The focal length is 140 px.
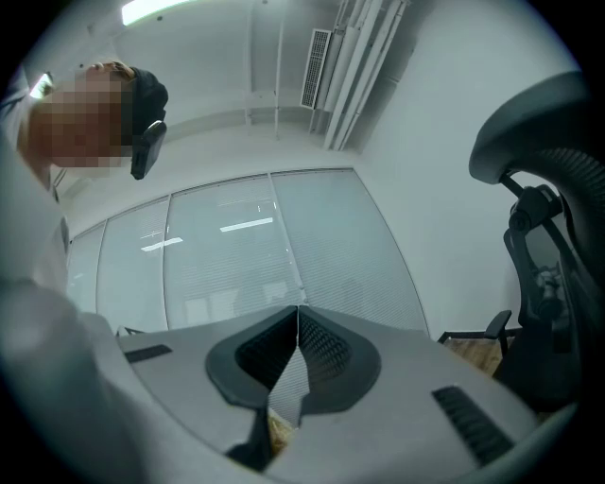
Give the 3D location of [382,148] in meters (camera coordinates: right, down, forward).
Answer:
(0.970, -1.096, 1.427)

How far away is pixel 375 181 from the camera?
1.63m

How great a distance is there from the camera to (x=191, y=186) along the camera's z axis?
123.9cm

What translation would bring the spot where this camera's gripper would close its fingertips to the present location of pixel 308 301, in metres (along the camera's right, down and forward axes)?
(0.054, 0.406, 0.902)

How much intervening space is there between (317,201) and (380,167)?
966 millimetres

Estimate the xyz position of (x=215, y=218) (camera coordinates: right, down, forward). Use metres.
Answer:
(-0.784, -0.184, 1.163)

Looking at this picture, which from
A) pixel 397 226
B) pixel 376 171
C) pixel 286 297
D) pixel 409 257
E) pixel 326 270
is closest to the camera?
pixel 286 297

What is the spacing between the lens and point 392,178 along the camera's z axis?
1.37 meters

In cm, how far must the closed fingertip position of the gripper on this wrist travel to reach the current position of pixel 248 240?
111.2

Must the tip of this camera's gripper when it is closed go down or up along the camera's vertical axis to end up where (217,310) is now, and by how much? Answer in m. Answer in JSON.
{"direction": "down", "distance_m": 0.463}

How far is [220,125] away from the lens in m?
1.66

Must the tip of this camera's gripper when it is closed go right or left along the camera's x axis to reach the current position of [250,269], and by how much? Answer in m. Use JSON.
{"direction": "left", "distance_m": 0.391}

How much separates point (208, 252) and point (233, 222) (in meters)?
0.34

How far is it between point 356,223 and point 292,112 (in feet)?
6.58

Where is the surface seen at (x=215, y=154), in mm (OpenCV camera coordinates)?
(-1094, -1065, 1475)

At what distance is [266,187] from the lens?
4.510 ft

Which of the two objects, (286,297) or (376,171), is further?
(376,171)

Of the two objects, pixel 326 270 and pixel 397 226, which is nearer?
pixel 326 270

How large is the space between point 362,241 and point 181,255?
5.266 feet

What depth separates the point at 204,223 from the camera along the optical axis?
3.709 feet

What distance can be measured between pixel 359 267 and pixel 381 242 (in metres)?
0.38

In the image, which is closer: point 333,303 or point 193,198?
point 333,303

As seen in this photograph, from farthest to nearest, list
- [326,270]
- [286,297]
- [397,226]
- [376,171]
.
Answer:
[376,171], [397,226], [326,270], [286,297]

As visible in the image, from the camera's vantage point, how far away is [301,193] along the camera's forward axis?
1.40m

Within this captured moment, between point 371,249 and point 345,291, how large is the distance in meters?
0.48

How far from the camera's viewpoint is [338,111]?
127.8cm

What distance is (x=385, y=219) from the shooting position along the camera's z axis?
4.717ft
